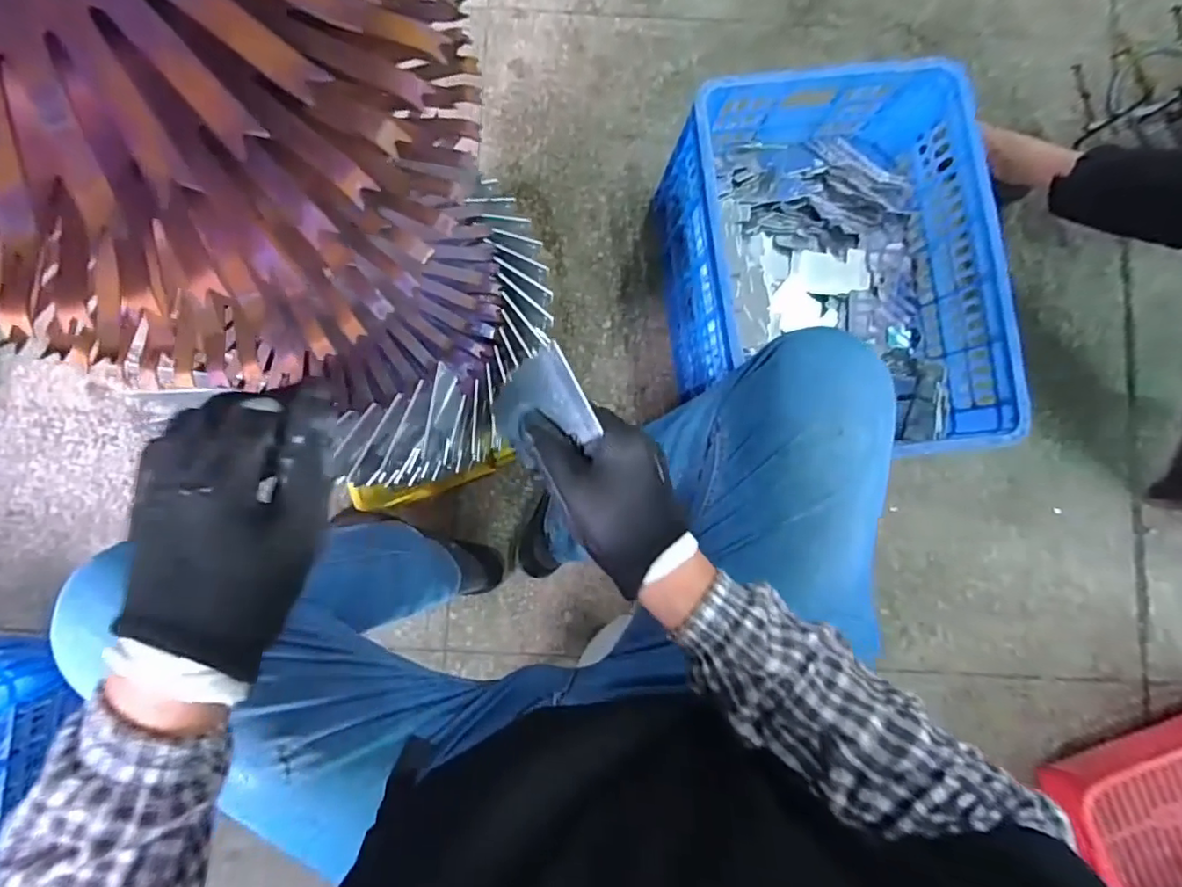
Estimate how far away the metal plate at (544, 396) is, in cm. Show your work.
Edge pixels: (534, 350), (587, 449)
Actual span: about 8.2 cm
Apparent span = sqrt((587 - 534)^2 + (449 - 350)^2) = 112 px
Focal length: about 580 px
Depth = focal length * actual span / apparent span = 580 * 8.2 / 112 = 42.5 cm
